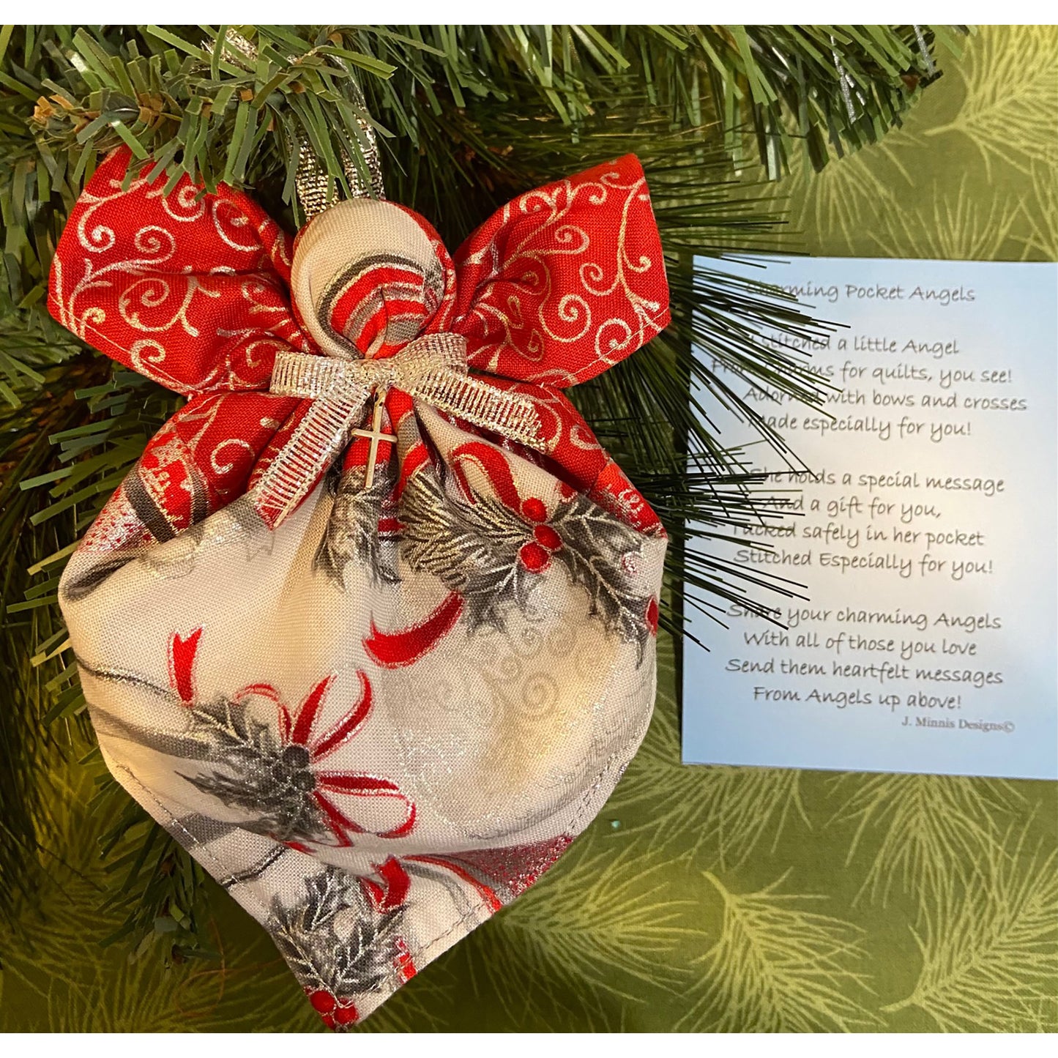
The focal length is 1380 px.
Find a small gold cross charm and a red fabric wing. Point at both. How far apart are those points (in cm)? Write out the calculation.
Small gold cross charm: pixel (375, 436), depth ≈ 24.1 cm
Red fabric wing: pixel (175, 282), depth ≈ 23.9 cm
Offset across the image ≈ 4.3 cm
Depth offset = 24.1 - 23.9 = 0.2 cm
Straight-line distance = √(offset across the image² + depth offset²) = √(4.3² + 0.2²) = 4.3 cm
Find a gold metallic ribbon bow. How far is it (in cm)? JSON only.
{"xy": [352, 395], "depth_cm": 24.1}
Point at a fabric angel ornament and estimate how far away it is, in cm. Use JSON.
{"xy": [366, 550], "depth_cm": 23.7}
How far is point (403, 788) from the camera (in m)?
0.233
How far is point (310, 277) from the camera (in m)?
0.233
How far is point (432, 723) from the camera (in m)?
0.236
